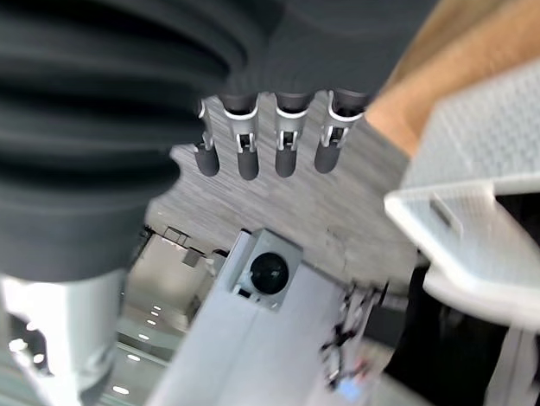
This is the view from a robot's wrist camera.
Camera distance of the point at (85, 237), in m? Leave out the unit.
0.059

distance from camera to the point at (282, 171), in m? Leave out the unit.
0.189

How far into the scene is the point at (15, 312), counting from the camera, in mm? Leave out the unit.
66

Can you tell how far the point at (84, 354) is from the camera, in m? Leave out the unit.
0.085

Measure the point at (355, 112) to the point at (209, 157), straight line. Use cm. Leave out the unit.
8.5

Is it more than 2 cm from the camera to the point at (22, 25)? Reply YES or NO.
YES

